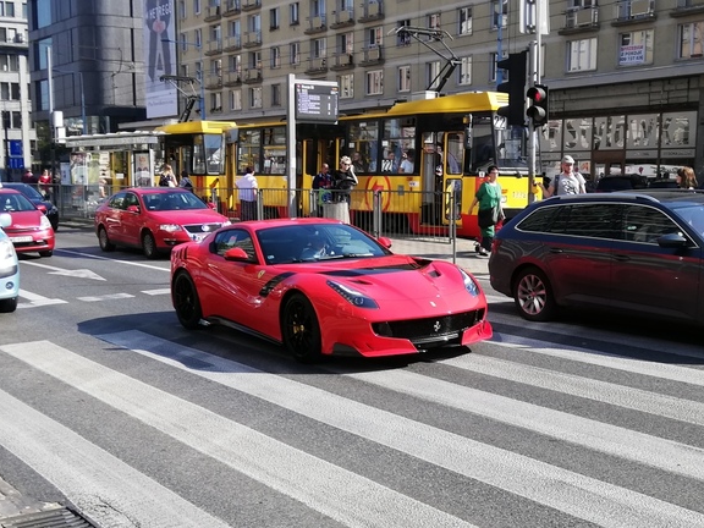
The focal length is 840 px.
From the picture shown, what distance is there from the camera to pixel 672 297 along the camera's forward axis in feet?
28.1

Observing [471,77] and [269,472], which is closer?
[269,472]

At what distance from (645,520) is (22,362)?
6287 millimetres

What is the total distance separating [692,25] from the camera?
3709cm

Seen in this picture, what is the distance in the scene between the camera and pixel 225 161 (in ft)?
94.6

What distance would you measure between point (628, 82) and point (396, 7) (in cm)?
1780

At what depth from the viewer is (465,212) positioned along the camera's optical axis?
1995 cm

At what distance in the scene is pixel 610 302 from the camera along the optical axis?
9.24 metres

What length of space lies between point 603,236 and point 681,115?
103ft

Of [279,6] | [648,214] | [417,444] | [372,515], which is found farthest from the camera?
[279,6]

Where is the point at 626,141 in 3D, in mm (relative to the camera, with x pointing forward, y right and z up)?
(40040, 12967, 5806)

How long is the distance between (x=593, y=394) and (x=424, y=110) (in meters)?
15.0

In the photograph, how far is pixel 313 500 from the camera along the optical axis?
466 centimetres

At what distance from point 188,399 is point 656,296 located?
4.91 m

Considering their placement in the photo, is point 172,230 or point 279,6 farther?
point 279,6

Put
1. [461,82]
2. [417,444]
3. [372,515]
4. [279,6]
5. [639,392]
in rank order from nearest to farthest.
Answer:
[372,515] < [417,444] < [639,392] < [461,82] < [279,6]

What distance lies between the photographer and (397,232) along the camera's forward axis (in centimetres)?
1831

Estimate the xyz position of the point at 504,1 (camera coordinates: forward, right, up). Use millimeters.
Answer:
(44615, 8024, 13827)

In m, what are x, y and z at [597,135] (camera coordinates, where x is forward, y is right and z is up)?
(41.06, 11.88, 6.25)

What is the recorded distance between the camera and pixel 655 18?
38109 millimetres

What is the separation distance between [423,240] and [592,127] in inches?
1040

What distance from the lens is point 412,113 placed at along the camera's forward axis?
838 inches

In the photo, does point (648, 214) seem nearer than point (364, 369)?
No
